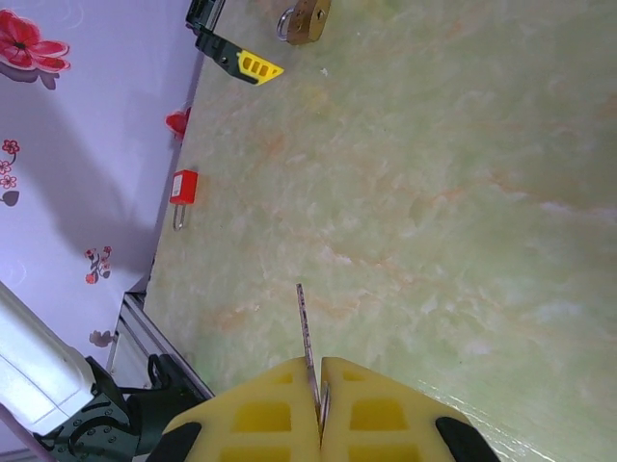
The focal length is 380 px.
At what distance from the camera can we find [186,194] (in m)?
0.53

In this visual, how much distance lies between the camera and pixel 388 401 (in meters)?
0.07

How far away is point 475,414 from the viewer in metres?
0.21

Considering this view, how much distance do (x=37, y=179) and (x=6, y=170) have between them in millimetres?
38

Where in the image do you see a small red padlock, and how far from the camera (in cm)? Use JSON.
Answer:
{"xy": [183, 189], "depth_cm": 52.4}

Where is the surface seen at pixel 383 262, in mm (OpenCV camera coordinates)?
(53, 23, 277)

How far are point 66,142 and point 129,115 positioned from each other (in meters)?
0.11

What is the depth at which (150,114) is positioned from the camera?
649 millimetres

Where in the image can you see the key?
[305,321]

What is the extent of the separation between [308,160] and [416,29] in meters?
0.14

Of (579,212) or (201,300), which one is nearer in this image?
(579,212)

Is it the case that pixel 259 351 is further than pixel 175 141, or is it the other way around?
pixel 175 141

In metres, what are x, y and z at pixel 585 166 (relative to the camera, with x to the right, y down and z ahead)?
(0.143, -0.034, 0.193)

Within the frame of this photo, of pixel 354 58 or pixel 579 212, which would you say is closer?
pixel 579 212

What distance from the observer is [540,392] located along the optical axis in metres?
0.19

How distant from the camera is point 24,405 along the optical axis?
0.31 metres

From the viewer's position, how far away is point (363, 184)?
0.30 meters

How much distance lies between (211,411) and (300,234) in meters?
0.28

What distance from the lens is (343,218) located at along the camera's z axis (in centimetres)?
31.3
